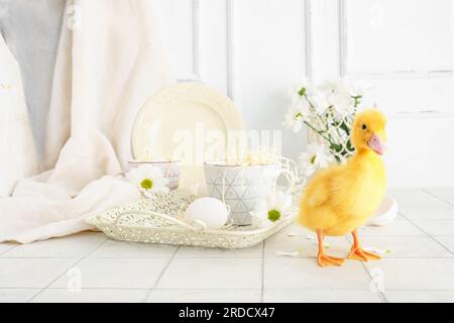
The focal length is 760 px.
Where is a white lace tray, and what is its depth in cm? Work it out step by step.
Position in the image: (173, 227)
Opposite edges: (88, 217), (286, 225)
Size in the image = sqrt((286 - 88)^2 + (225 - 217)^2) = 198 px
Real size ≈ 25.5 cm
Distance = focal length * real size / size in the image = 760 * 25.5 / 198 = 97.9 cm
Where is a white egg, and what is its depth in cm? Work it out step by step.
Position in the image: (207, 213)
Opposite edges: (185, 211), (228, 215)
Size in the image = sqrt((228 - 185)^2 + (215 - 211)^2) = 43 px
Real size ≈ 5.5 cm
Distance = focal length * real size / size in the image = 760 * 5.5 / 43 = 97.2 cm
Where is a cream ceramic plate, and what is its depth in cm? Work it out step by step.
Position in the image: (186, 127)
Opposite edges: (132, 141), (239, 113)
Size in the image = sqrt((239 - 132)^2 + (141 - 113)^2) = 111 px
Real size ≈ 19.1 cm
Distance = focal length * real size / size in the image = 760 * 19.1 / 111 = 130.8 cm
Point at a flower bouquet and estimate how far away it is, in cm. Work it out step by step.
Position in the image: (325, 120)
Opposite edges: (309, 176), (332, 81)
Size in the image = sqrt((332 - 309)^2 + (176 - 81)^2) = 98 px
Real size ≈ 14.3 cm
Distance = focal length * real size / size in the image = 760 * 14.3 / 98 = 110.9 cm
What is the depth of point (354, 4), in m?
1.38
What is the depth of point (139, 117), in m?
1.28
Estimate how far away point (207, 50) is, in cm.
141.0
